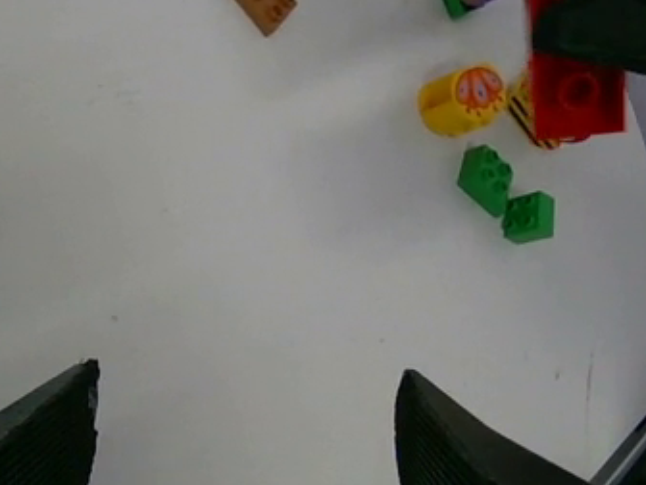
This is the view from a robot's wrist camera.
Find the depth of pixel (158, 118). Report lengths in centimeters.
40.2 cm
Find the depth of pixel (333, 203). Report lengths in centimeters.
47.6 cm
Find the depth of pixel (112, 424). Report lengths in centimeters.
35.1 cm
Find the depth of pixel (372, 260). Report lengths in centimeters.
48.9 cm
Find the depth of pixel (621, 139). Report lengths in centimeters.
74.3 cm
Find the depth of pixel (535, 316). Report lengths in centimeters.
59.8 cm
